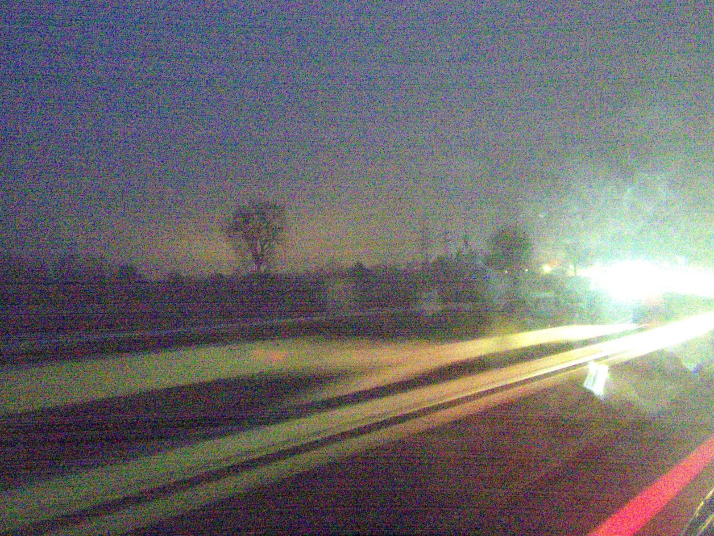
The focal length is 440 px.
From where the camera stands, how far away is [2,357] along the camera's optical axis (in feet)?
19.1

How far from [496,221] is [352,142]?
104cm

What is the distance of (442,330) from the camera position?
32.6 feet

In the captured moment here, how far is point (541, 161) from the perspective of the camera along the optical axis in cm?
253

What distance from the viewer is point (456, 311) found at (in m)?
11.6

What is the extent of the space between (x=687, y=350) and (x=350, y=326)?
22.4 feet

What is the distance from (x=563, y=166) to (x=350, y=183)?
3.81 ft

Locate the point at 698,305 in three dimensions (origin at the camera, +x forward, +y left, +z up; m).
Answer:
(23.03, -18.40, -1.95)

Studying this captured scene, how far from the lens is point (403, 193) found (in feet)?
7.51

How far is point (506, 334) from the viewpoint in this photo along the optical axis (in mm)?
10567

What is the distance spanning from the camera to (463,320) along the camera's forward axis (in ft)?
36.1

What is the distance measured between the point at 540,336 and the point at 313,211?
1043 centimetres

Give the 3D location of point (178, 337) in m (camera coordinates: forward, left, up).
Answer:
(7.48, 2.95, -1.11)

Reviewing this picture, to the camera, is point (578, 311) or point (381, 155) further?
point (578, 311)

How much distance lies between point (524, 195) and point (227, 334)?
6.47 meters

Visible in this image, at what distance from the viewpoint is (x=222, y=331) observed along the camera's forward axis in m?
8.07

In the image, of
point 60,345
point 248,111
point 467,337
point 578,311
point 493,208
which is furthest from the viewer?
point 578,311

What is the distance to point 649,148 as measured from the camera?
223cm

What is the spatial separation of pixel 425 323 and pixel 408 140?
8.12m

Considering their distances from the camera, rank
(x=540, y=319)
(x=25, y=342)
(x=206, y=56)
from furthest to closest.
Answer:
(x=540, y=319), (x=25, y=342), (x=206, y=56)

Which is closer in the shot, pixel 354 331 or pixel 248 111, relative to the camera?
pixel 248 111

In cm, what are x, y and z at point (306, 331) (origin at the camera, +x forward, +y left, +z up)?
(852, 96, -117)

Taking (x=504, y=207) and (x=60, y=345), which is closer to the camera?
(x=504, y=207)
